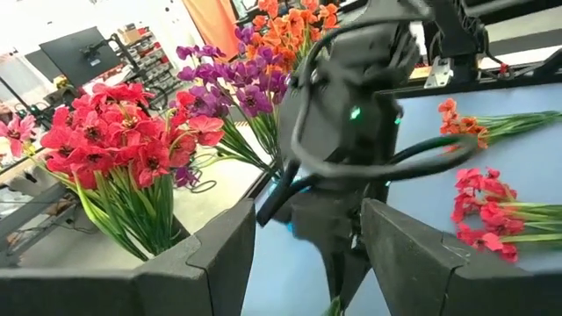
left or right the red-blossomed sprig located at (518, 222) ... right
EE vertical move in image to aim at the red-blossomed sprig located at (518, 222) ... down
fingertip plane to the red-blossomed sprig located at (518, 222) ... 0.197 metres
